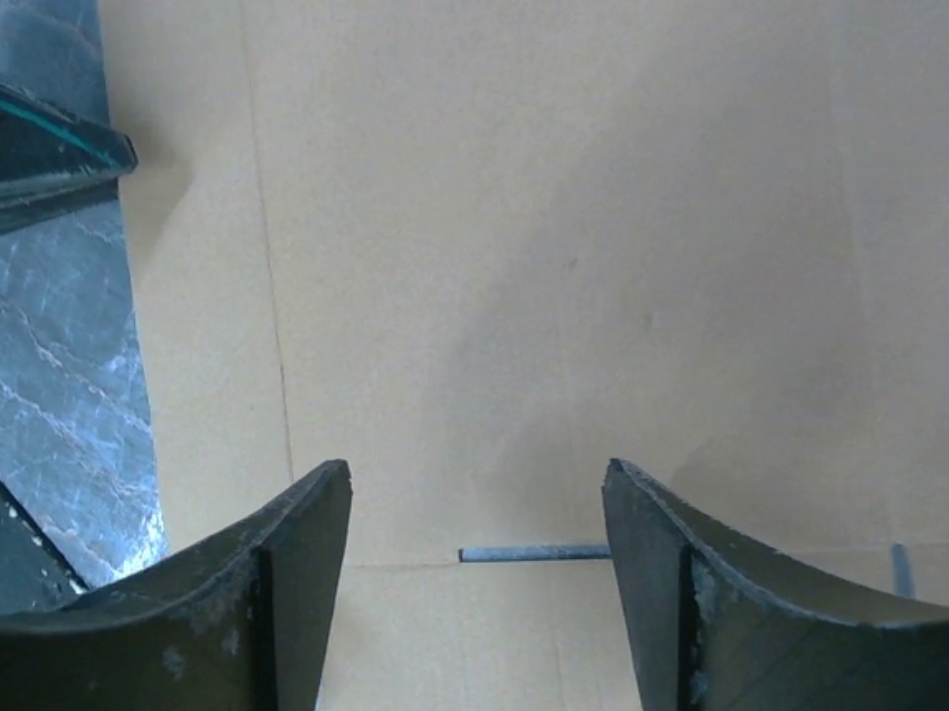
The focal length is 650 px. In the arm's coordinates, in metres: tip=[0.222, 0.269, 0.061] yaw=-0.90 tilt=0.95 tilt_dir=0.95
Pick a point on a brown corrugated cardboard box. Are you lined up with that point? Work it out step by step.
Brown corrugated cardboard box: at (477, 251)
Going straight down, the gripper lands at: (534, 459)
Error right in the picture ≈ -0.017 m
Error up in the picture ≈ 0.064 m
Picture right, in the arm's axes = (cos(yaw), sin(yaw)) = (cos(-0.90), sin(-0.90)) = (0.622, -0.783)
Picture up, in the arm's axes = (-sin(yaw), cos(yaw)) = (0.783, 0.622)
Move = error right · picture right + error up · picture up = -0.017 · (0.622, -0.783) + 0.064 · (0.783, 0.622) = (0.040, 0.053) m
Goal = tip + move = (0.222, 0.269) + (0.040, 0.053) = (0.262, 0.322) m
Distance to move = √(0.040² + 0.053²) = 0.066 m
Lined up (within 0.02 m)? 0.066 ≥ 0.02, so no
